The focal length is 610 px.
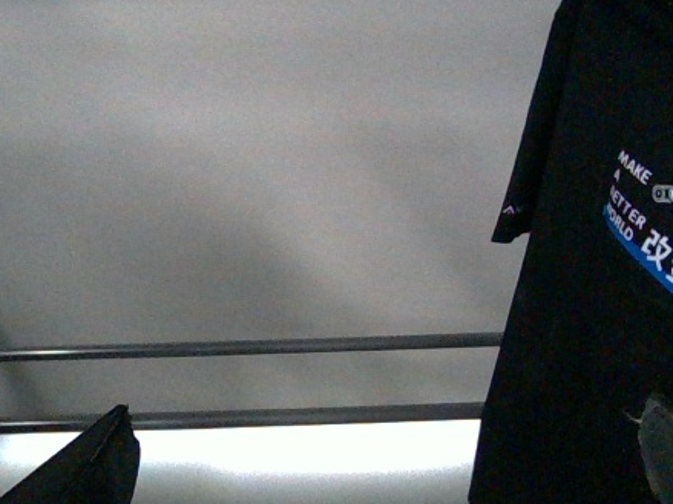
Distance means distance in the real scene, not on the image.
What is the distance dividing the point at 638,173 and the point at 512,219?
0.169 meters

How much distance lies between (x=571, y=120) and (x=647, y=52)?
116 millimetres

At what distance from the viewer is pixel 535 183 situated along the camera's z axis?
698 mm

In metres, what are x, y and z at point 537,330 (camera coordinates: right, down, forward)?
(0.241, 0.094, 0.732)

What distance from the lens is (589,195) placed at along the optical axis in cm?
64.4

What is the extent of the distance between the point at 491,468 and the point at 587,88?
0.496 metres

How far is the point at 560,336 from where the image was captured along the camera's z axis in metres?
0.707

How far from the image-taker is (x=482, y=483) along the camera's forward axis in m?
0.827

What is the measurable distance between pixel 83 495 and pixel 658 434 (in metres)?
0.085

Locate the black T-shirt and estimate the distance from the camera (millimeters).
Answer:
[661, 287], 566 millimeters

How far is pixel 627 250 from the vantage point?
0.601 meters

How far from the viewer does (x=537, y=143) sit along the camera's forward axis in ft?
2.211

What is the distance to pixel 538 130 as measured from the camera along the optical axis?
66.7cm

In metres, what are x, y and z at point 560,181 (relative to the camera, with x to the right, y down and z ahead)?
(0.243, -0.076, 0.670)

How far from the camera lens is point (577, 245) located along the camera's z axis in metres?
0.669
